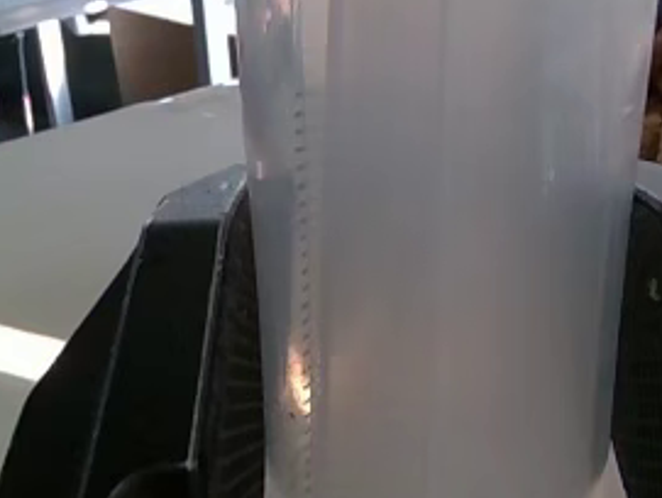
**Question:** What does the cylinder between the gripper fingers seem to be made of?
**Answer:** Translucent plastic

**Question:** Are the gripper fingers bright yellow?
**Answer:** No, they are black.

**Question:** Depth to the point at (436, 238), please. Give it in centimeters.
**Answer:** Approximately 7.6cm.

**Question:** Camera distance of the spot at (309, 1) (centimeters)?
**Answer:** Estimated at 7.4cm.

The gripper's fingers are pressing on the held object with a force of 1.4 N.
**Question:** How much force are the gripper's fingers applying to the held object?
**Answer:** 1.4 N

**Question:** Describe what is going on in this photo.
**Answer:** A cloudy, see-through cylinder with a column of small tick marks stands upright between two black gripper fingers. Behind it is a pale surface with a bright patch of light on it. Darker shapes and a brown panel are visible in the background at the upper left.

